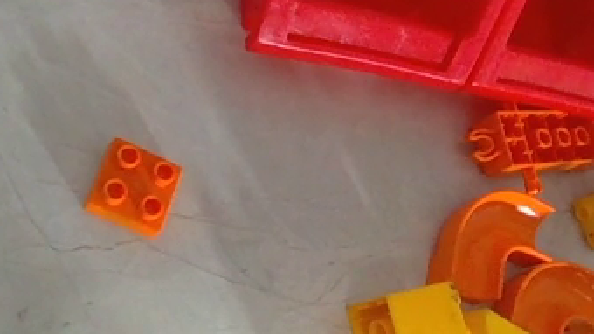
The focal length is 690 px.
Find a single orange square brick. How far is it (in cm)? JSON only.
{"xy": [133, 184], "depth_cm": 27.7}
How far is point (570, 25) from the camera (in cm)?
42.5
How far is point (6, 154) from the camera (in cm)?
26.8
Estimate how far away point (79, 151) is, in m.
0.281
